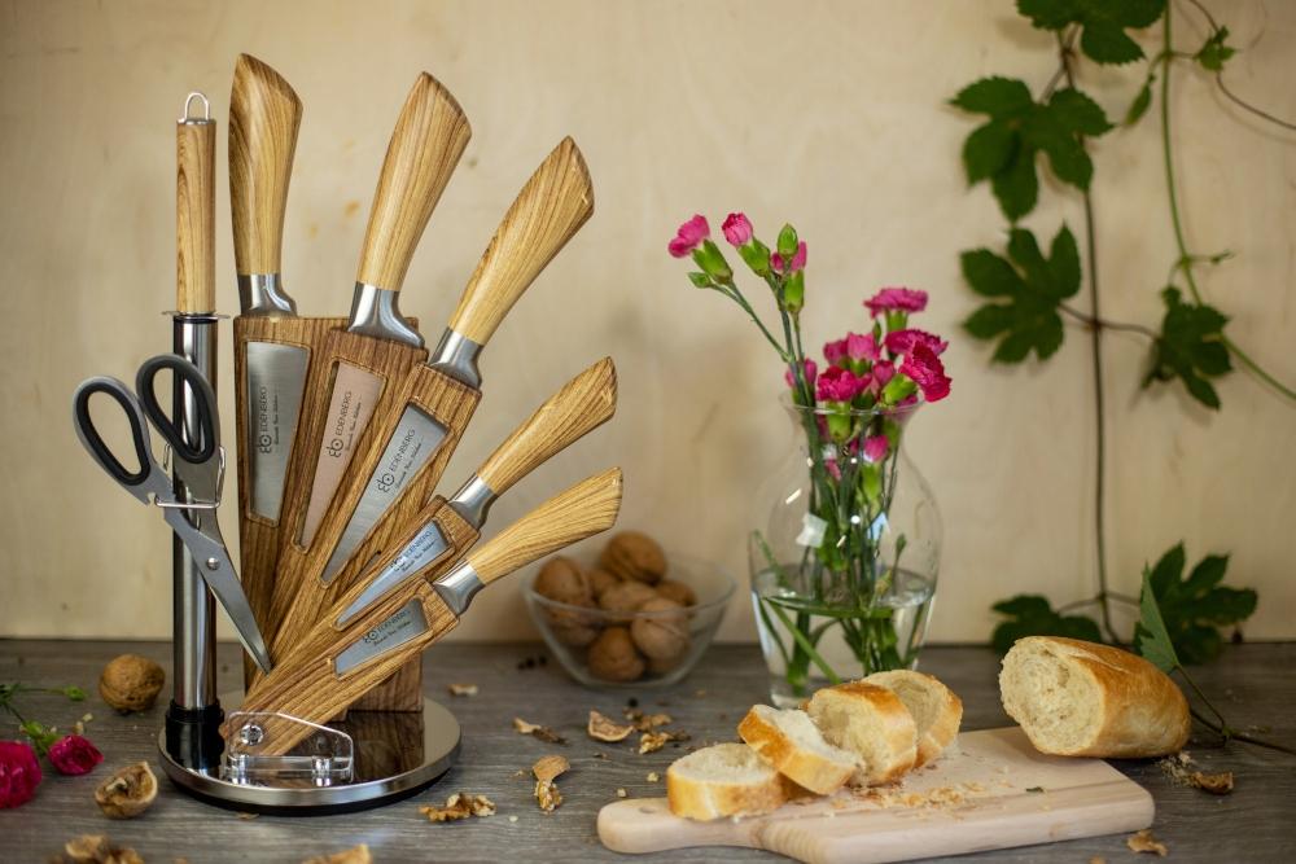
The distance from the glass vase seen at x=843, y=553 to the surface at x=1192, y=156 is 0.40 m.
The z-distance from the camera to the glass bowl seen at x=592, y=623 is 1.28 m.
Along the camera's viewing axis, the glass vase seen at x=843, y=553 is 1.22 m out.
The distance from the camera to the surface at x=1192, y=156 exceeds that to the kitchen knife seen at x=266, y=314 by 0.25 m.
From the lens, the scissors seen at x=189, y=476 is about 1.07 m away.
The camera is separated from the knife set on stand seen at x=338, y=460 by 1.15 m.
